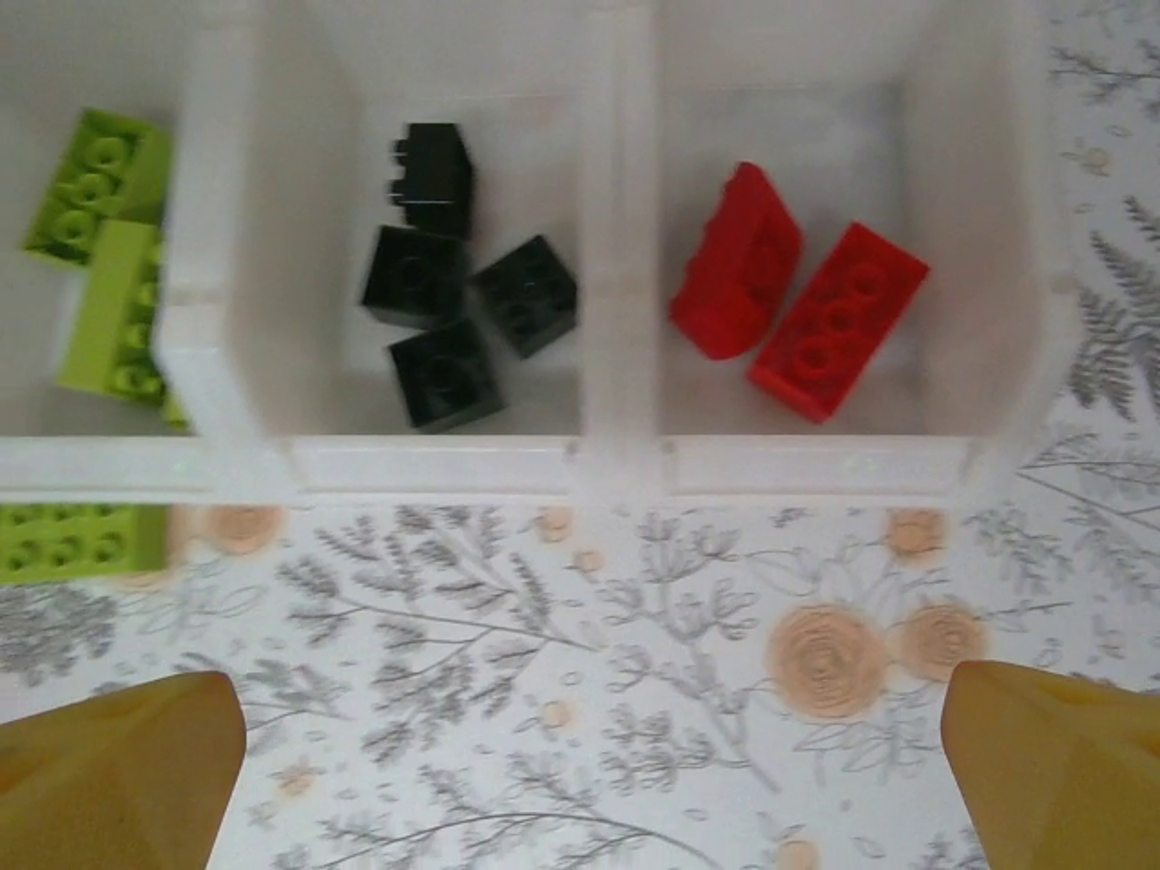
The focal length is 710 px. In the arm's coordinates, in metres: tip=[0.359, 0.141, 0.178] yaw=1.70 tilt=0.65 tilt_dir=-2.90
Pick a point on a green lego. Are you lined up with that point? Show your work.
Green lego: pixel (115, 164)
Where the gripper would land if it went straight down: (629, 629)
Error right in the image ≈ -0.193 m
Error up in the image ≈ 0.179 m
Image right, in the arm's axes = (cos(yaw), sin(yaw)) = (cos(1.70), sin(1.70)) = (-0.129, 0.992)
Image up, in the arm's axes = (-sin(yaw), cos(yaw)) = (-0.992, -0.129)
Move = error right × image right + error up × image up = -0.193 × (-0.129, 0.992) + 0.179 × (-0.992, -0.129) = (-0.153, -0.215) m
Goal = tip + move = (0.359, 0.141) + (-0.153, -0.215) = (0.206, -0.074) m
Distance to move = √((-0.153)² + (-0.215)²) = 0.264 m
Lined up (within 0.02 m)? 0.264 ≥ 0.02, so no
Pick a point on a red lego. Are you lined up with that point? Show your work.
Red lego: pixel (811, 363)
Where the gripper would land if it went straight down: (629, 629)
Error right in the image ≈ 0.066 m
Error up in the image ≈ 0.089 m
Image right, in the arm's axes = (cos(yaw), sin(yaw)) = (cos(1.70), sin(1.70)) = (-0.129, 0.992)
Image up, in the arm's axes = (-sin(yaw), cos(yaw)) = (-0.992, -0.129)
Move = error right × image right + error up × image up = 0.066 × (-0.129, 0.992) + 0.089 × (-0.992, -0.129) = (-0.097, 0.054) m
Goal = tip + move = (0.359, 0.141) + (-0.097, 0.054) = (0.262, 0.195) m
Distance to move = √((-0.097)² + 0.054²) = 0.111 m
Lined up (within 0.02 m)? 0.111 ≥ 0.02, so no
